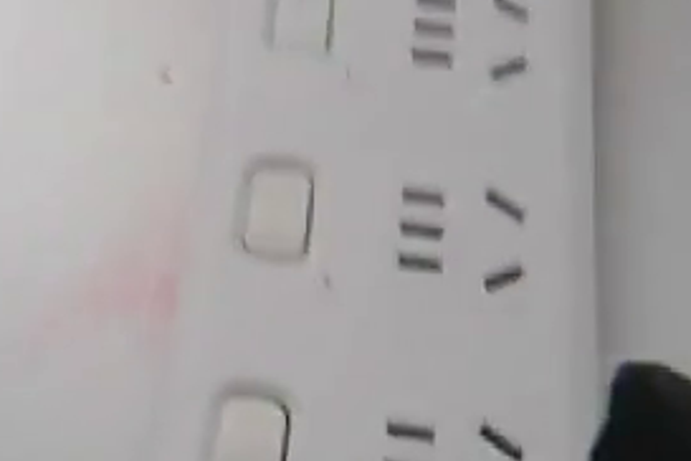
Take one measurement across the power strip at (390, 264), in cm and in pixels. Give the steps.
Actual span ≈ 6.5 cm
Edge pixels: (188, 264), (591, 264)
Apparent span = 591 - 188 = 403 px
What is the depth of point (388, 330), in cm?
19.6
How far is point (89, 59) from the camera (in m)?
0.254
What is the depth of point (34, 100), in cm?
24.9
